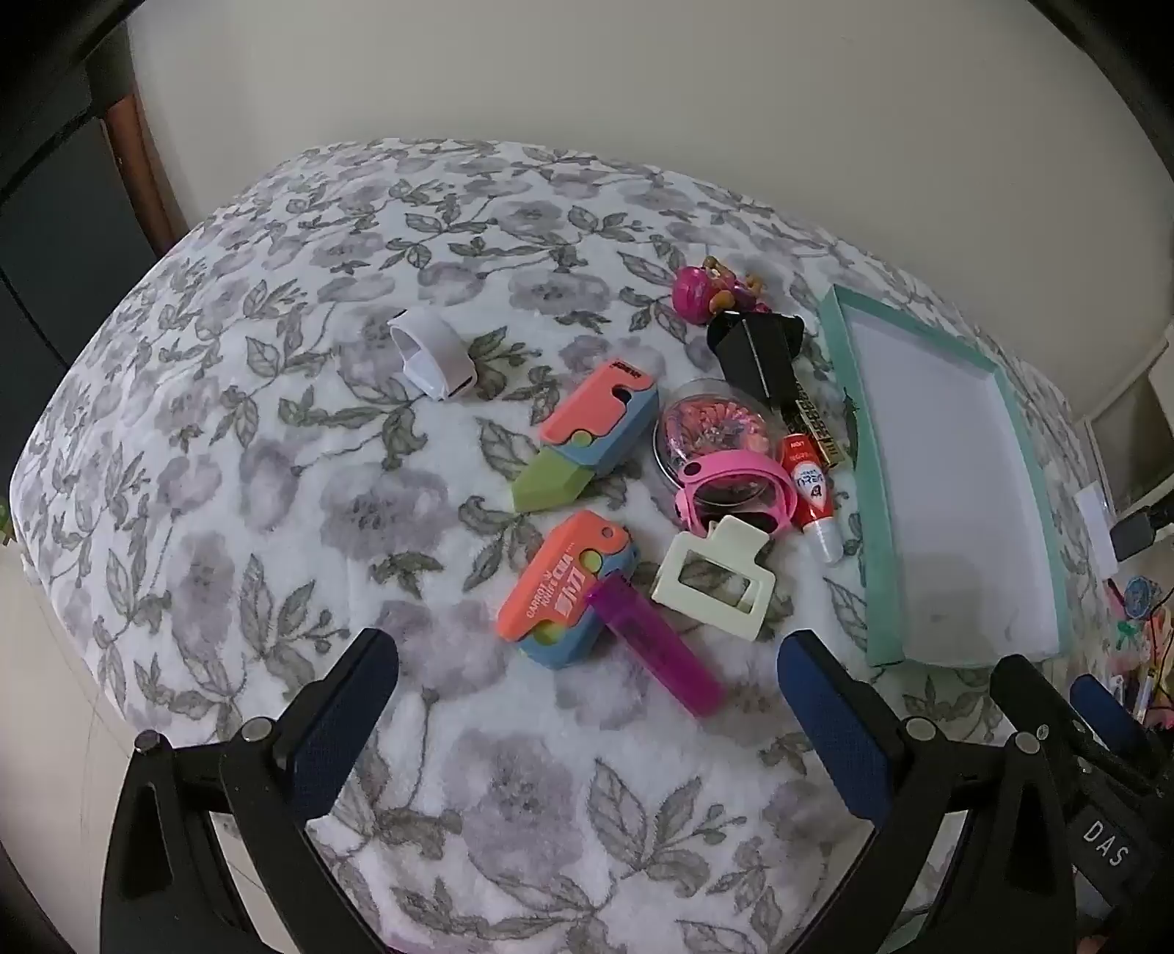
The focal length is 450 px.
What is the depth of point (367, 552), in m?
0.206
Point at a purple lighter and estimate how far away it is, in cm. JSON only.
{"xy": [657, 646], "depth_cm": 18.1}
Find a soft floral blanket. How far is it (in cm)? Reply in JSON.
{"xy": [221, 456], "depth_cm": 22.0}
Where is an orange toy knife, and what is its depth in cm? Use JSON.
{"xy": [562, 599], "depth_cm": 18.6}
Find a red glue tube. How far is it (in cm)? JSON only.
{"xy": [811, 489], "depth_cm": 22.2}
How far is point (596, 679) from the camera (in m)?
0.191
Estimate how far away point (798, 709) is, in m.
0.094
